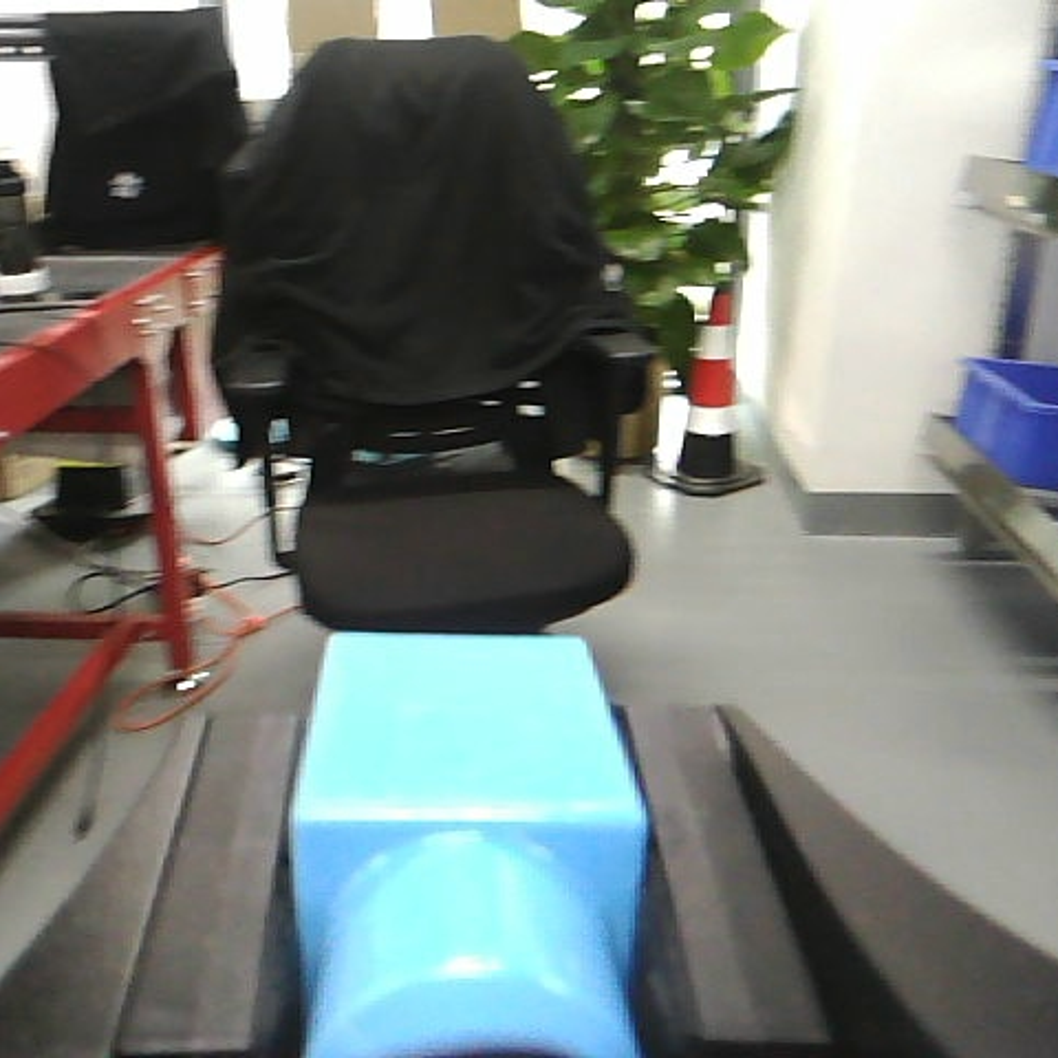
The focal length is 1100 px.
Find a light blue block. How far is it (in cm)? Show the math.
Position in the image: (468, 821)
Edges: (292, 845), (644, 845)
Apparent span = 644 - 292 = 352 px
Physical span ≈ 2.9 cm
Depth = focal length · physical span / apparent span = 1100 · 2.9 / 352 = 9.1 cm
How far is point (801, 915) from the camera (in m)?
0.082
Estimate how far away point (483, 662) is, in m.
0.109
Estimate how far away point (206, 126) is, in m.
2.018
